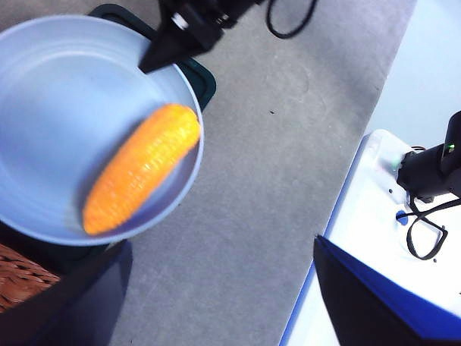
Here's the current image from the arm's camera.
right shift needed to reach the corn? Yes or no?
no
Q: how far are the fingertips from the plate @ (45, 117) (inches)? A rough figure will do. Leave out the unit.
10
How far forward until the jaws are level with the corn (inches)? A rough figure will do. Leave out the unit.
7
